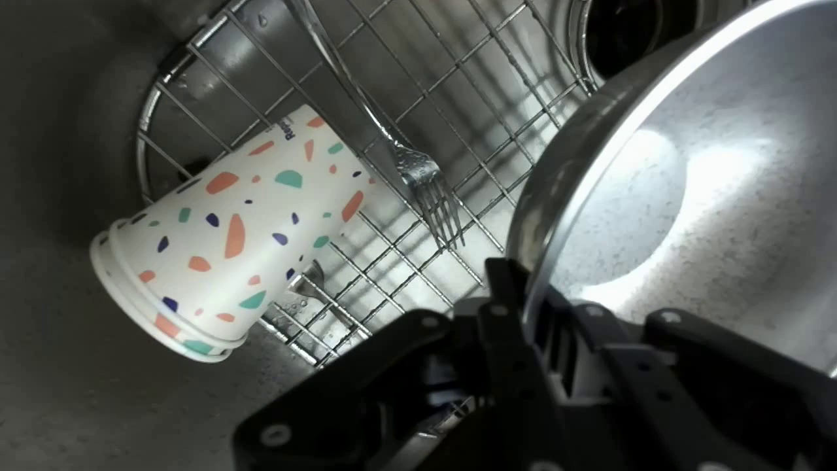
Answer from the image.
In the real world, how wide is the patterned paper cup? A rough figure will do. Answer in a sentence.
I'd say 69 millimeters.
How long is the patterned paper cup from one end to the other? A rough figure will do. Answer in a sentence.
That's around 120 millimeters.
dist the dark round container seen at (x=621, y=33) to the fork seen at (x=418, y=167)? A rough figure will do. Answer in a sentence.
It comes to 142 millimeters.
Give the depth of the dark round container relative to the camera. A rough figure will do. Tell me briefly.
Depth: 280 millimeters.
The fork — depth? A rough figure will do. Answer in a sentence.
I'd say 302 millimeters.
